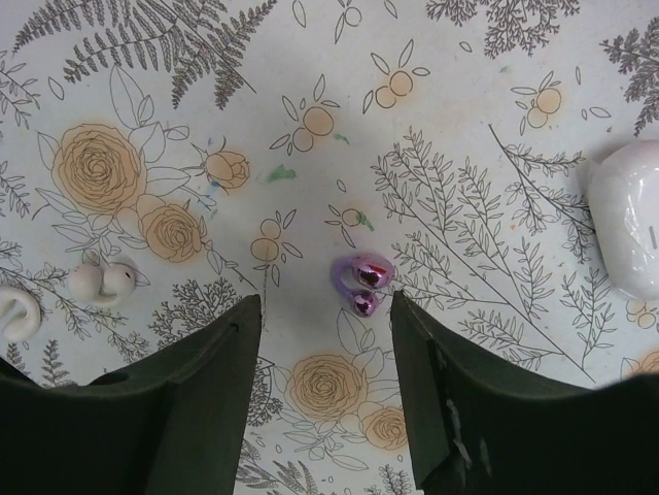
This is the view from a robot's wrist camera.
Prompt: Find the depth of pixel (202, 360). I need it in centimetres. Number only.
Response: 8.6

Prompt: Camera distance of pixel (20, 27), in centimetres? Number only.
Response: 16.1

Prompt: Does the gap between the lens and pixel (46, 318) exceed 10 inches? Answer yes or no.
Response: No.

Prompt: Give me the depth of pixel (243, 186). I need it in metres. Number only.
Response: 0.177

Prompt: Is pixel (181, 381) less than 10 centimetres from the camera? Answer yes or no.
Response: Yes.

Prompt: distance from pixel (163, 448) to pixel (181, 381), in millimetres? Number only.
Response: 12

